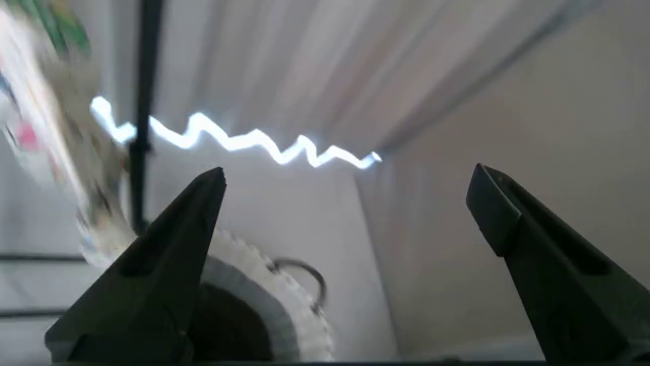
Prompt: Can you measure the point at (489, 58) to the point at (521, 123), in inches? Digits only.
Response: 10.1

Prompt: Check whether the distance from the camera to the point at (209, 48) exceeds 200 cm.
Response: no

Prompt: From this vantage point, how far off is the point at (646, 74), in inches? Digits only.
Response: 30.0

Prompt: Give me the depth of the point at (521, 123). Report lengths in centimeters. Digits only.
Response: 99.0

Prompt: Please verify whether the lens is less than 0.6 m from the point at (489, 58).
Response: no

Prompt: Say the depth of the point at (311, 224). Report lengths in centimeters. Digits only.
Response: 135.5

